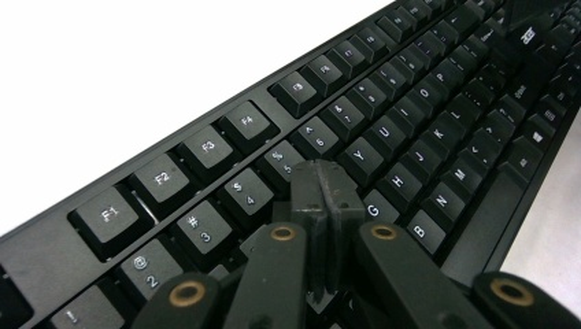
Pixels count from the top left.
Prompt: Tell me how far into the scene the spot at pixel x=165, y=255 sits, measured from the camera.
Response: 0.090 meters

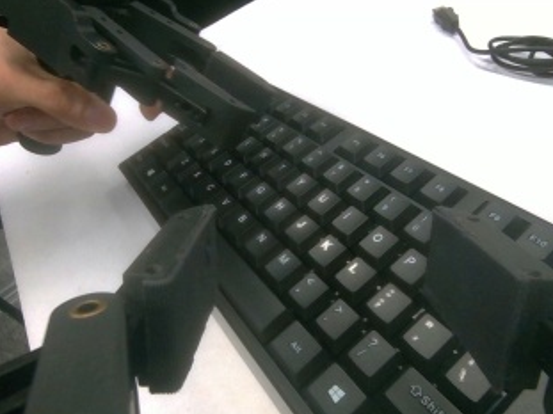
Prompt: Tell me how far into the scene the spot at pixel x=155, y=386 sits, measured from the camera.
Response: 0.073 meters

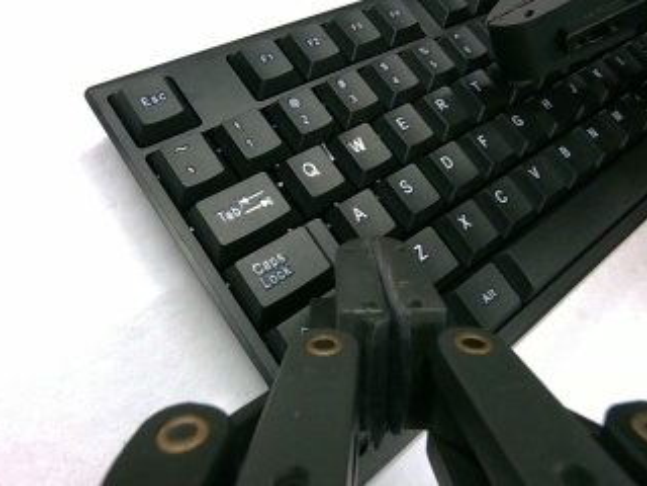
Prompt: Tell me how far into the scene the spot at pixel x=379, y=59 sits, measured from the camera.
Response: 0.150 meters

